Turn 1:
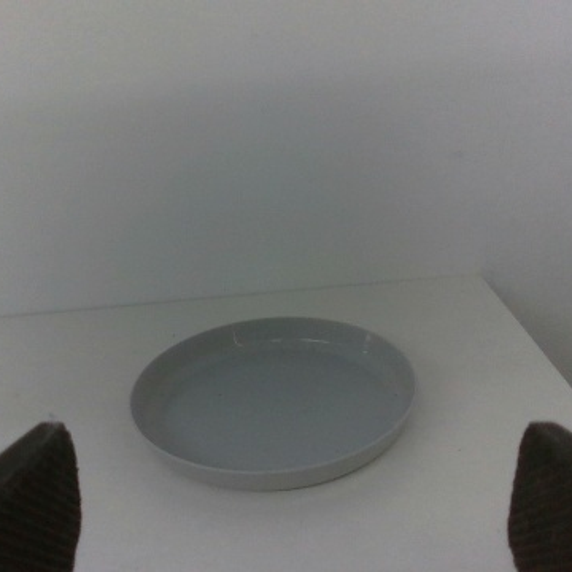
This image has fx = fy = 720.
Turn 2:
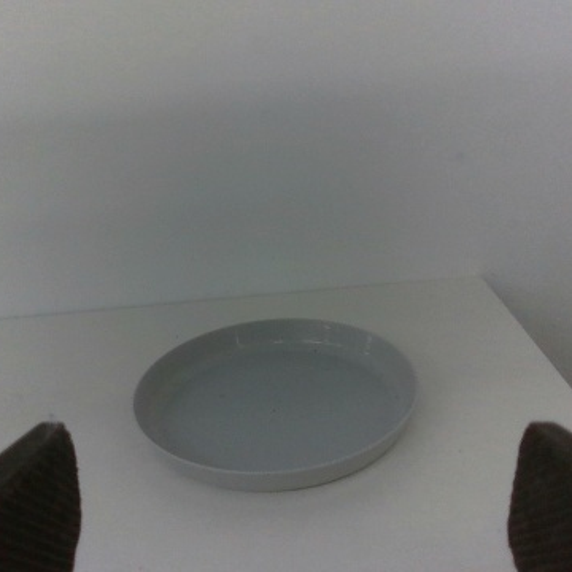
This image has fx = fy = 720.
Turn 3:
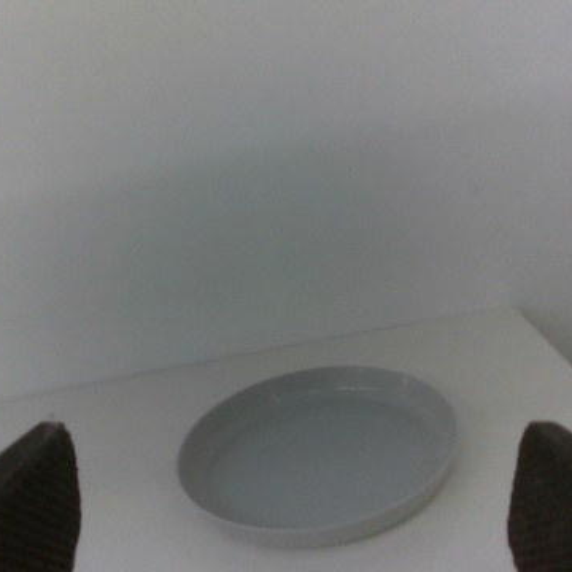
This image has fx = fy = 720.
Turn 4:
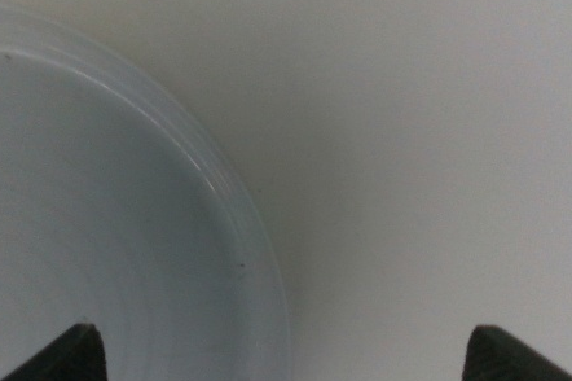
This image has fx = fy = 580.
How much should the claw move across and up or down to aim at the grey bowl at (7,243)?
80 mm to the left, then 2 mm up
